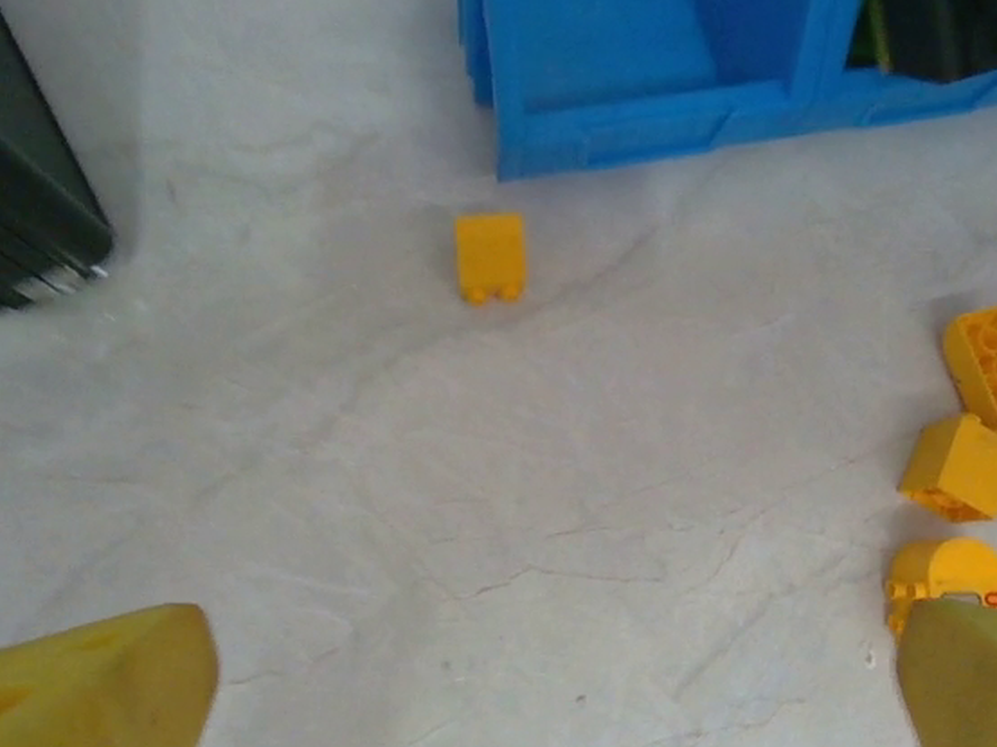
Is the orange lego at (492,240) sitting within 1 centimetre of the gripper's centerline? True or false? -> False
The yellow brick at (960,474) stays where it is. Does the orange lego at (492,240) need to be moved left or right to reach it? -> Right
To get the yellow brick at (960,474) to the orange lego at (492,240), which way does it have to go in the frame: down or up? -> Up
